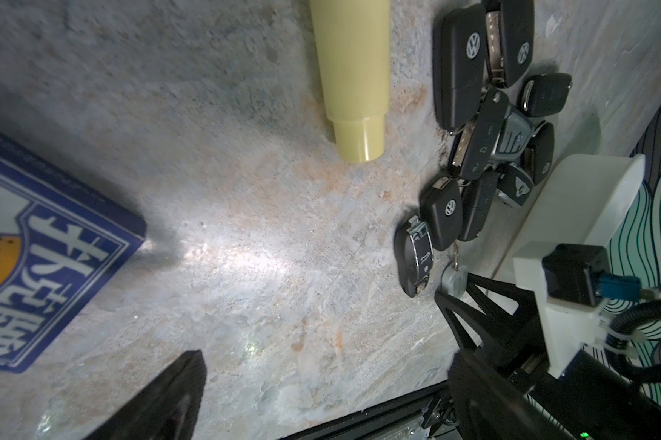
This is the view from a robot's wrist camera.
[INFO] sideways offset of the pale yellow tube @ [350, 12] from fingertips: 9 mm right
[INFO] the pale yellow tube along-axis offset from the gripper tips: 51 mm
